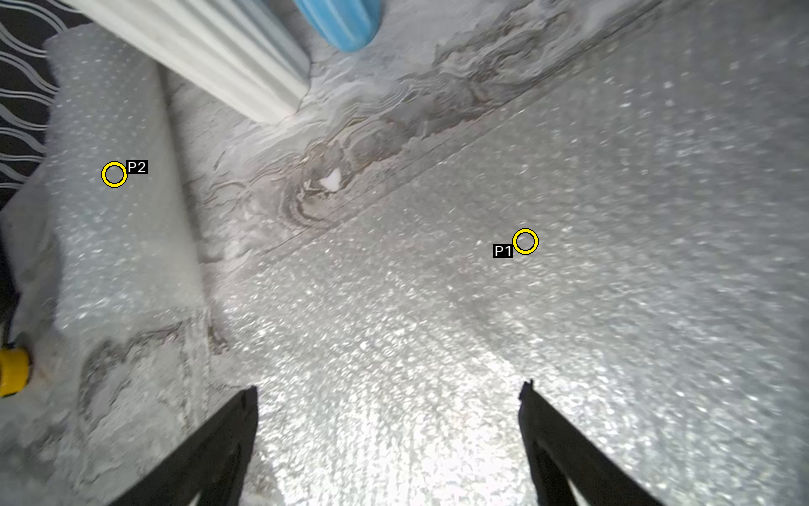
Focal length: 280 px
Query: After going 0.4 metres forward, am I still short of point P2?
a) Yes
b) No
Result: b
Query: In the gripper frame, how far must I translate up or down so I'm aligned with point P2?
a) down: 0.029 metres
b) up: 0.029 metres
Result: b
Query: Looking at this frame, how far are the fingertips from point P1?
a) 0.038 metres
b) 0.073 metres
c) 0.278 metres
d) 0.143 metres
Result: d
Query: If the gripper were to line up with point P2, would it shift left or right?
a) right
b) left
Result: b
